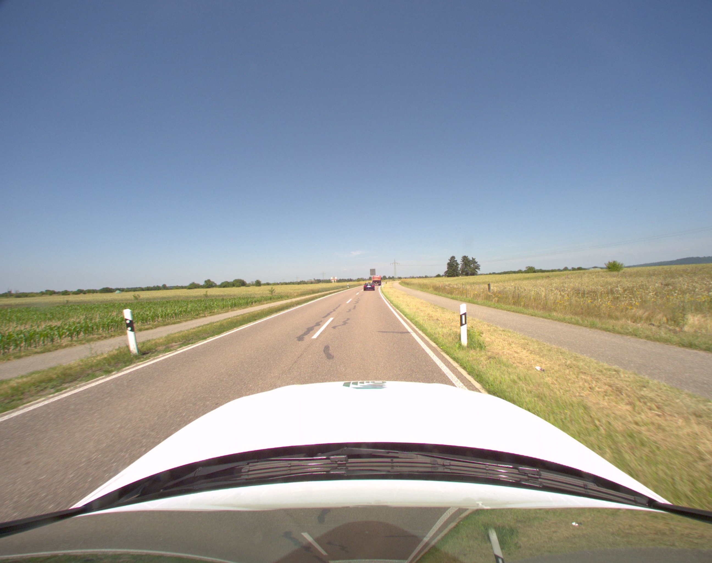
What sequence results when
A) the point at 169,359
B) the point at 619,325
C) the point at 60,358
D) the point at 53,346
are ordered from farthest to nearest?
the point at 53,346, the point at 619,325, the point at 60,358, the point at 169,359

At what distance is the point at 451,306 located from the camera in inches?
713

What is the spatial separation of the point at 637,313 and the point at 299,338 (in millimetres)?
11431

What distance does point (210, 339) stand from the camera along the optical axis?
7.37m

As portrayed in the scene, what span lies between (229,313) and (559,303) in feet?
66.8

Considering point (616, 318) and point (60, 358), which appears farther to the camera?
point (616, 318)

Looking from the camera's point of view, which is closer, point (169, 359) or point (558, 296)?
point (169, 359)

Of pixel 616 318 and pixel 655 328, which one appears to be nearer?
pixel 655 328

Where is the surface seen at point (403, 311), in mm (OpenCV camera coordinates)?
(2051, 1509, 12869)

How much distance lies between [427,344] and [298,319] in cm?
639

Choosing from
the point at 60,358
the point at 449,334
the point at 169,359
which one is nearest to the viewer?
the point at 169,359

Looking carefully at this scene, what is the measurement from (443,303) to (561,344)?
13.2 meters

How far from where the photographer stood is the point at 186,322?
14.7 m

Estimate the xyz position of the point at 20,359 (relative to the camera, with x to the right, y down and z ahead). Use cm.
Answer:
(-1015, 232, 794)

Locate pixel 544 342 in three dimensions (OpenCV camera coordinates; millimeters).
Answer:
(5020, 1681, 7271)

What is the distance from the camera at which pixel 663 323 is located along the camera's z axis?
8.37 metres

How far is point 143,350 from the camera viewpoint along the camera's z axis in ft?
20.1

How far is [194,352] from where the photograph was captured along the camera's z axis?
6.01m

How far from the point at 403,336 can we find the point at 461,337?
180cm

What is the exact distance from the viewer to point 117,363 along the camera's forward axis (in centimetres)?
530

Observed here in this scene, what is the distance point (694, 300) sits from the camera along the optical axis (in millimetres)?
9108

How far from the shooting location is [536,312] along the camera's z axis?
1242 centimetres

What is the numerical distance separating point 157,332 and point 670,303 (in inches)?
761
